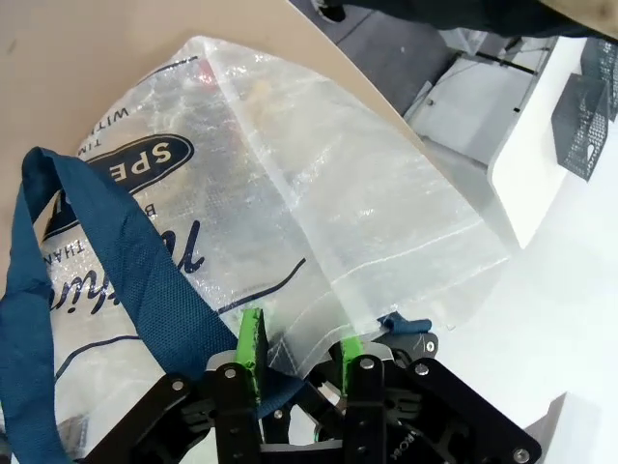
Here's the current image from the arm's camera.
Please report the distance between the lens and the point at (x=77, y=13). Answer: 22.4 centimetres
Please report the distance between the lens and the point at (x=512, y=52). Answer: 181.2 centimetres
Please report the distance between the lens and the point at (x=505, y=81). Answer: 142.5 centimetres
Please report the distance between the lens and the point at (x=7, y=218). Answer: 27.5 centimetres
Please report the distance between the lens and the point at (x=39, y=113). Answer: 25.1 centimetres
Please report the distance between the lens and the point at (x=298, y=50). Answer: 35.6 centimetres
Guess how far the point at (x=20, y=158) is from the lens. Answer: 25.9 centimetres
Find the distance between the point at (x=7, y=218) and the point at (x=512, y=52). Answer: 256.8 centimetres
